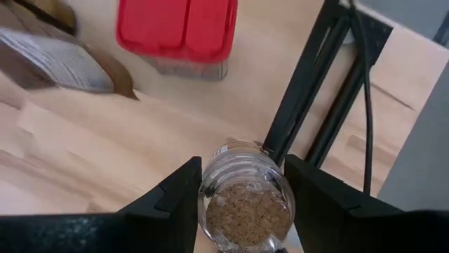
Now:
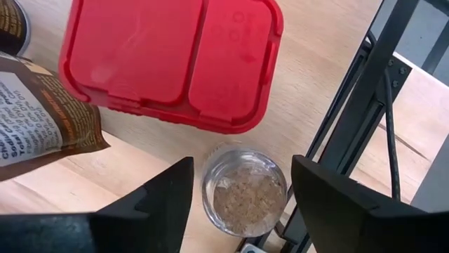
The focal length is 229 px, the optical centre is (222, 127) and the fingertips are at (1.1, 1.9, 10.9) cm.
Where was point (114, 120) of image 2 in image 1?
[145, 83]
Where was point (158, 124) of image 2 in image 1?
[174, 83]
